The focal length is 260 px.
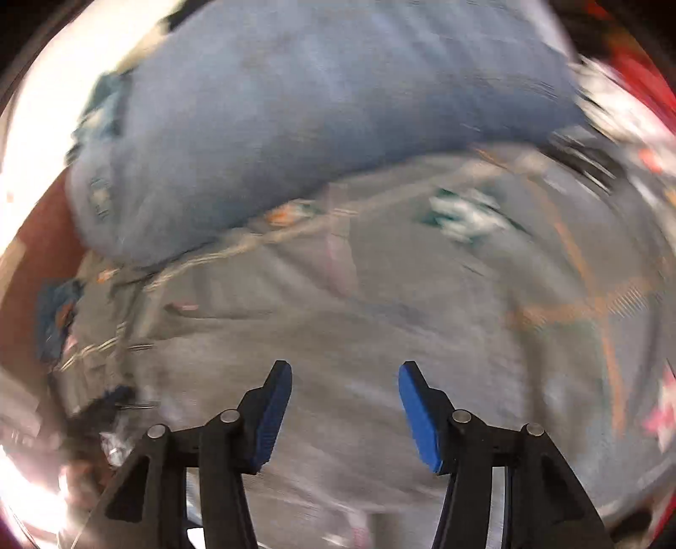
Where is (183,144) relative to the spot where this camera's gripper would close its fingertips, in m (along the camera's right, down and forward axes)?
(-0.190, -0.215, 0.110)

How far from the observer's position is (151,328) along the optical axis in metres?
0.268

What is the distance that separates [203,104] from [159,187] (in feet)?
0.484

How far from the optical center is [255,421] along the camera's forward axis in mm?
73

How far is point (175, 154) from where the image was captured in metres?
0.249

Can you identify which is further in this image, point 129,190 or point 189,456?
point 129,190

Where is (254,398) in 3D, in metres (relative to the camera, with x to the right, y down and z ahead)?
(-0.030, 0.038, 0.085)

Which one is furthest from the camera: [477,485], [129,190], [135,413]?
[129,190]

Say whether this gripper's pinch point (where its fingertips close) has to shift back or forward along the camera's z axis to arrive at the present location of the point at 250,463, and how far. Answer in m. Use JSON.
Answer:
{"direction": "back", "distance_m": 0.070}

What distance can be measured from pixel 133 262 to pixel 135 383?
1.098 feet

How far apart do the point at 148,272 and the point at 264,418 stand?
1.580 ft

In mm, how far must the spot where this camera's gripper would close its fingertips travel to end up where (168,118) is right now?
334

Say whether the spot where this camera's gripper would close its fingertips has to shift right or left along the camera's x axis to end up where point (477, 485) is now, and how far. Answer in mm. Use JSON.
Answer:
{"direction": "right", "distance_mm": 33}

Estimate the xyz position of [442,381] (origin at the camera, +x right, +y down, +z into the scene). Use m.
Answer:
(0.066, 0.058, 0.153)

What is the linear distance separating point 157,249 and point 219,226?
17.0 cm

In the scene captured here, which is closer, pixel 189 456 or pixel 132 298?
pixel 189 456

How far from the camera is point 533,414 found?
0.384ft

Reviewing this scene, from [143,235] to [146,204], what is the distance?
0.081 meters

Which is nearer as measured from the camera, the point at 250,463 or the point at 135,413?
the point at 250,463

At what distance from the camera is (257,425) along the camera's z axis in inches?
2.82

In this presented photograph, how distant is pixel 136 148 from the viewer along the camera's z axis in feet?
0.794

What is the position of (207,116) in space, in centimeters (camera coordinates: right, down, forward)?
(-14.8, -19.6, 21.7)

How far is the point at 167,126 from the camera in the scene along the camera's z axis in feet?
0.727

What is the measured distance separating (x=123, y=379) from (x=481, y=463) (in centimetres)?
37.1

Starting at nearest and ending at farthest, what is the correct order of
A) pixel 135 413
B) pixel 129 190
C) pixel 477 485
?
pixel 477 485 < pixel 135 413 < pixel 129 190

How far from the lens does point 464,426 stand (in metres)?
0.066
